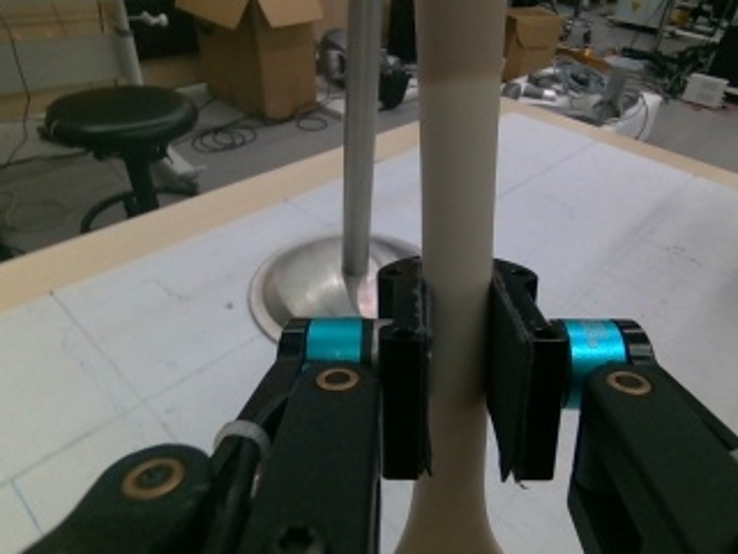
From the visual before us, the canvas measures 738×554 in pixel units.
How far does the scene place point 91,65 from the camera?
5.706 ft

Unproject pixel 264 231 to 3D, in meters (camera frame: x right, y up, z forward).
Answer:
(-0.087, 0.038, 0.429)

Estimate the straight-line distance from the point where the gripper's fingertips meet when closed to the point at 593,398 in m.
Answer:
0.05

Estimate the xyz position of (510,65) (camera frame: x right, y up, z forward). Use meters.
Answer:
(0.766, 1.137, 2.642)

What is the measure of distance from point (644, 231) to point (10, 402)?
19.65 inches

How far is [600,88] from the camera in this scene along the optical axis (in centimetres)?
223.3

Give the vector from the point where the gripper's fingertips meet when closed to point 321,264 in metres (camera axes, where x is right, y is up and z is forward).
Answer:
(-0.052, 0.017, 0.269)

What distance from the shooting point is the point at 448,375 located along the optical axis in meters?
0.09

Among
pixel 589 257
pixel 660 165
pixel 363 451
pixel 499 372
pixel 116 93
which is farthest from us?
pixel 116 93

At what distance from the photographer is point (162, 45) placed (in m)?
2.48

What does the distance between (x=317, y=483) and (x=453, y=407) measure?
0.05 m

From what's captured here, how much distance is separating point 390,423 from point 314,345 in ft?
0.06

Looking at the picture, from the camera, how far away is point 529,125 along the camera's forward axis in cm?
65.9

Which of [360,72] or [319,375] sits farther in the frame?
[360,72]

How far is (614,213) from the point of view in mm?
483

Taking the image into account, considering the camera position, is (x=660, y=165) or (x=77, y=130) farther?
(x=77, y=130)

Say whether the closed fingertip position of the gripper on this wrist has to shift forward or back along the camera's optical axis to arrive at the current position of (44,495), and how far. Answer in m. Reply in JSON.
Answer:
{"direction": "forward", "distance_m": 0.130}

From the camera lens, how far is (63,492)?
9.61 inches

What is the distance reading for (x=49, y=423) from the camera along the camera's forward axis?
274mm

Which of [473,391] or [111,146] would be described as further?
[111,146]

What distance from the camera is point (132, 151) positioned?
1131mm

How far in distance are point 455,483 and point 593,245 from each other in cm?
39.4

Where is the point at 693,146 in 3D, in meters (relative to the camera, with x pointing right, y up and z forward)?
(1.620, 0.652, 2.379)

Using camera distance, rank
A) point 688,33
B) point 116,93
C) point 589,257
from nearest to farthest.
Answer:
point 589,257 → point 116,93 → point 688,33

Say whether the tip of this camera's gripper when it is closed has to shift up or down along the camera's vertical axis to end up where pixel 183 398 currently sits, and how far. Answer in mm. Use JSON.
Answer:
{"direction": "down", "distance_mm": 61}

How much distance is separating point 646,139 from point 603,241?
7.899 ft

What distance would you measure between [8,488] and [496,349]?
261mm
